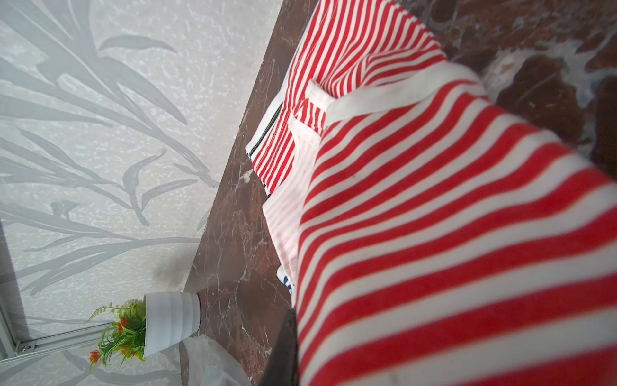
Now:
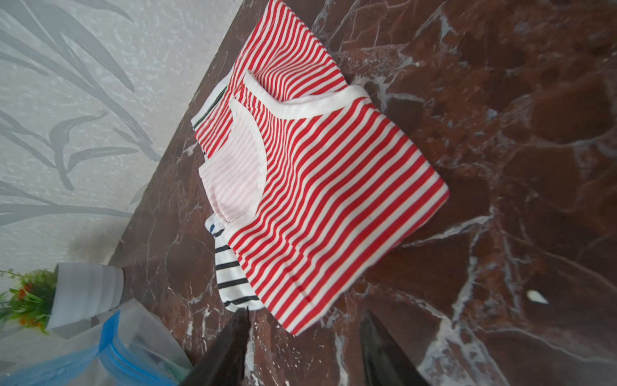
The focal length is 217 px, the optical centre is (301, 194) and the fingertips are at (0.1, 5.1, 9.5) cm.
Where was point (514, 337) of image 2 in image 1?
out of view
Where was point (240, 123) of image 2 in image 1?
[305, 148]
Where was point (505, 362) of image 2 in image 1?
out of view
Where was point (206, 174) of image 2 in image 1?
[270, 214]
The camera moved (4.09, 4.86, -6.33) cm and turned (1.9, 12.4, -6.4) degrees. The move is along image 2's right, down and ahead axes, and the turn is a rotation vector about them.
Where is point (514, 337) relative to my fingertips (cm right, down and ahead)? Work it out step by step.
Match in image 1: out of view, so can't triangulate
Estimated depth ≈ 12.6 cm
Right of the camera ≈ 12.4 cm
Down from the camera ≈ 7.8 cm
From the fingertips = (right, down, depth) − fingertips = (12.4, 7.8, 12.6) − (0.1, 5.1, 9.5) = (12.3, 2.7, 3.1) cm
Is that point where the fingertips would close? no
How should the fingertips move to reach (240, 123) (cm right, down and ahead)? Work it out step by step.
Match in image 1: (305, 148)
Lens distortion: small, but non-square pixels can throw off triangulation
Estimated depth ≈ 28.8 cm
Right of the camera ≈ -8.1 cm
Down from the camera ≈ -8.8 cm
From the fingertips = (right, down, depth) − fingertips = (-8.1, -8.8, 28.8) − (0.1, 5.1, 9.5) = (-8.2, -13.9, 19.3) cm
Is that point where the fingertips would close? no
